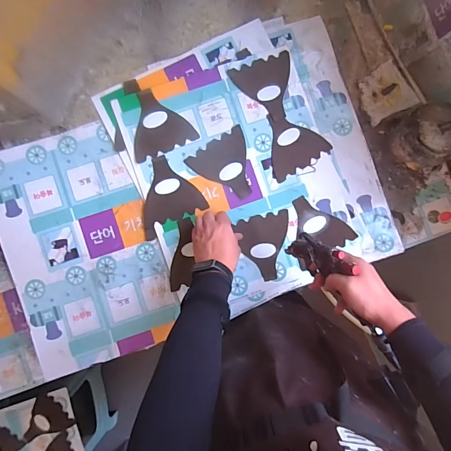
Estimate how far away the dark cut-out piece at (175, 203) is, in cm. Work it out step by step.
Opposite edges: (153, 157), (153, 239)
True size ≈ 16.1 cm
Size in pixels = 239 − 157 = 82 px
Focal length ≈ 330 px
Distance = focal length × true size ÷ size in pixels = 330 × 16.1 ÷ 82 = 64.8 cm
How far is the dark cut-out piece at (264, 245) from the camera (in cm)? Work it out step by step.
Opposite edges: (268, 212), (268, 281)
True size ≈ 13.5 cm
Size in pixels = 281 − 212 = 69 px
Distance = focal length × true size ÷ size in pixels = 330 × 13.5 ÷ 69 = 64.6 cm
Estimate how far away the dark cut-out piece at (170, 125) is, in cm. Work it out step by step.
Opposite edges: (143, 90), (143, 162)
True size ≈ 14.1 cm
Size in pixels = 162 − 90 = 72 px
Distance = focal length × true size ÷ size in pixels = 330 × 14.1 ÷ 72 = 64.6 cm
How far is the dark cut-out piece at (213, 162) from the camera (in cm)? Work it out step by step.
Opposite edges: (209, 141), (245, 197)
True size ≈ 13.1 cm
Size in pixels = √((245 − 209)² + (197 − 141)²) = 67 px
Distance = focal length × true size ÷ size in pixels = 330 × 13.1 ÷ 67 = 64.5 cm
